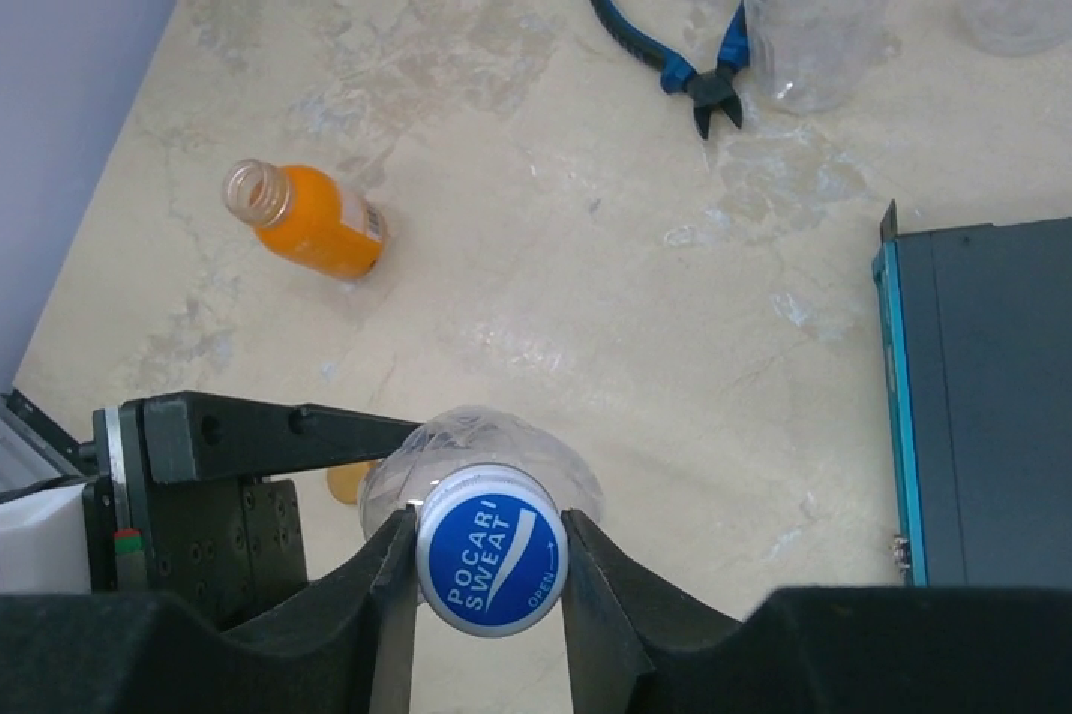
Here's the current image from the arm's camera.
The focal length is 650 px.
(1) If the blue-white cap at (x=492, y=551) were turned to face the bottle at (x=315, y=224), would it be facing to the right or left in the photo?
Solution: Left.
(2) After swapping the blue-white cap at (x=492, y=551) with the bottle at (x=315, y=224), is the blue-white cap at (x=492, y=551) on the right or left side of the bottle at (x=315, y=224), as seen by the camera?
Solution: Left.
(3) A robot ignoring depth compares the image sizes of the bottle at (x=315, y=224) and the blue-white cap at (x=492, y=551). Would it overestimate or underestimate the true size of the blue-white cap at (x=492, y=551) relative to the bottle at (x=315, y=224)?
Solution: Overestimate.
